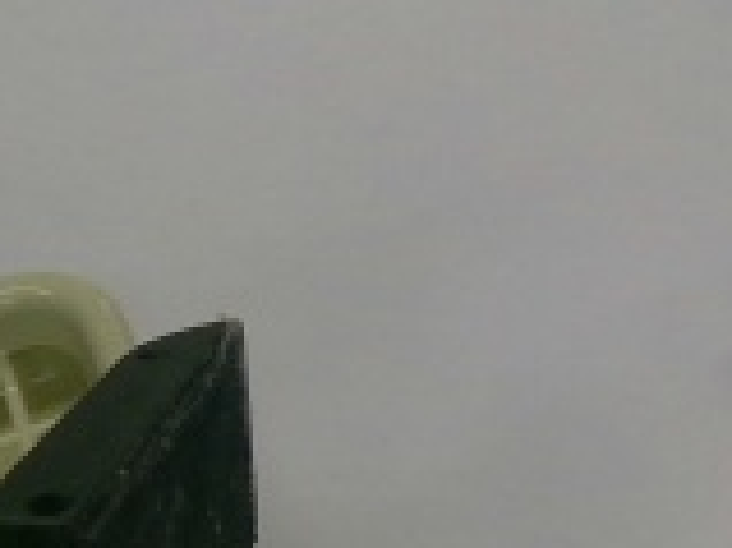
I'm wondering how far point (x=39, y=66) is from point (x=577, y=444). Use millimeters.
191 millimeters
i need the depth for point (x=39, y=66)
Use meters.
Around 0.303 meters.
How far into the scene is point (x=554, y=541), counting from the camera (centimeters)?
20.1 centimeters or so.
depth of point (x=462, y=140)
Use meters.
Somewhere near 0.280 meters.
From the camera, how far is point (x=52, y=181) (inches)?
Looks like 10.7 inches.
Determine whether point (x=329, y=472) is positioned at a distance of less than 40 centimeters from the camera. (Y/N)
Y
